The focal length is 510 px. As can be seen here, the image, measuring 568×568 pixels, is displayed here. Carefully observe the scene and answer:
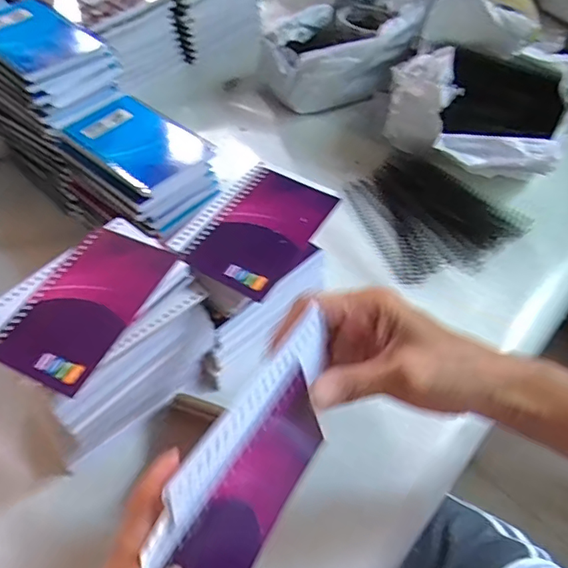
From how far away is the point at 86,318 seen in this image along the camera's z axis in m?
0.34

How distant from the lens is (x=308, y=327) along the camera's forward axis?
0.938 feet

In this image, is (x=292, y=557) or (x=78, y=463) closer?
(x=292, y=557)

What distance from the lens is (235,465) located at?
0.23 metres

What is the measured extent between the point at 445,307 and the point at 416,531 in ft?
0.71

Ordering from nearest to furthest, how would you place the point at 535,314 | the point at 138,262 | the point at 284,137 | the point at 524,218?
the point at 138,262 < the point at 535,314 < the point at 524,218 < the point at 284,137

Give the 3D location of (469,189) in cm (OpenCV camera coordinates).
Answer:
(21.2, -10.9, 59.8)

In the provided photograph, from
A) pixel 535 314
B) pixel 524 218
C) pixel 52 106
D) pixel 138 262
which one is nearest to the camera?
pixel 138 262

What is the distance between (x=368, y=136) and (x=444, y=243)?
19.0cm

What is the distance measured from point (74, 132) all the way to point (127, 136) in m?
0.05

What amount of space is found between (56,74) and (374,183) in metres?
0.36

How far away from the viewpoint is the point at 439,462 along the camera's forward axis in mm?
406

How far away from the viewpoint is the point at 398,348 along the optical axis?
10.95 inches

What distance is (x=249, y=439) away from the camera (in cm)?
23.7

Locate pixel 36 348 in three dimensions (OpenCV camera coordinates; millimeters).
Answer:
(-165, 43, 325)

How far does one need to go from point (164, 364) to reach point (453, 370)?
215mm

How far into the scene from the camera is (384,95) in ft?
2.26

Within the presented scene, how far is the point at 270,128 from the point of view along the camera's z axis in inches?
25.95

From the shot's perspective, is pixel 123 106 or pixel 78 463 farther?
pixel 123 106

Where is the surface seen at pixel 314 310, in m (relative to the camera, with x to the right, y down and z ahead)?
(0.017, 0.015, 0.283)

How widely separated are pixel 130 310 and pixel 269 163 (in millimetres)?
372

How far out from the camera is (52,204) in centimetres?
55.9
